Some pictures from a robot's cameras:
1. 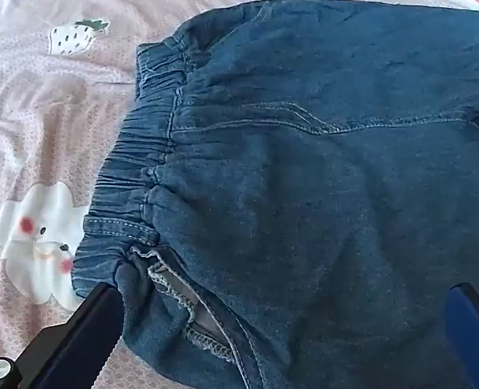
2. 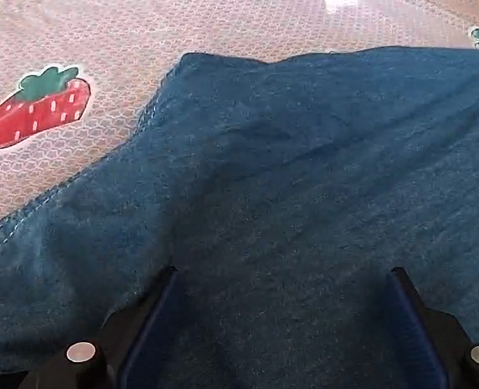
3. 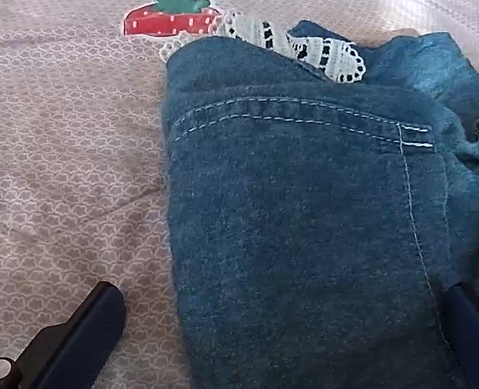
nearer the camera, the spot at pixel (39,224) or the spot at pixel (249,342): The spot at pixel (249,342).
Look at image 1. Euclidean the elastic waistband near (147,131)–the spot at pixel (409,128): 16.4 cm.
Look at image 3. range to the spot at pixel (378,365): 8.7 cm.
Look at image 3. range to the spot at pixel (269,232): 9.8 cm.
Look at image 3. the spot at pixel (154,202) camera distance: 13.4 cm.
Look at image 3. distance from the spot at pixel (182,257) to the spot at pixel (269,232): 2.4 cm.
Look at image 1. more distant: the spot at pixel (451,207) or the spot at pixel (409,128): The spot at pixel (409,128).
